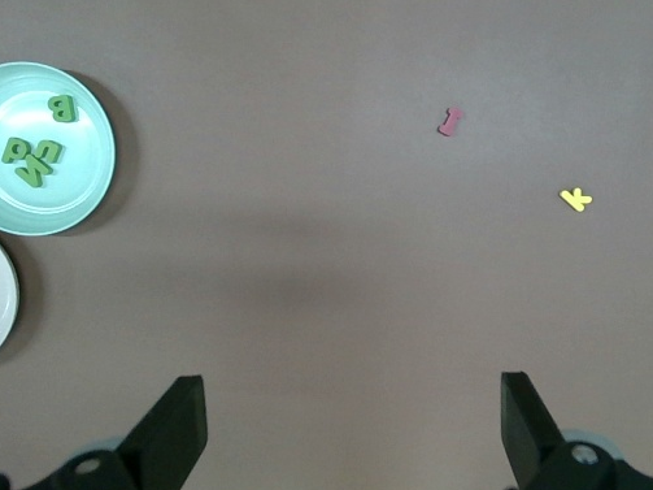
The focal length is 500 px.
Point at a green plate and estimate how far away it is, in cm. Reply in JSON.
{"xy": [38, 204], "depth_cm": 59.3}
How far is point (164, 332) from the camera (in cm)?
61.4
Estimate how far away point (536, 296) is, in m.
0.613
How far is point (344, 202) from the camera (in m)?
0.602
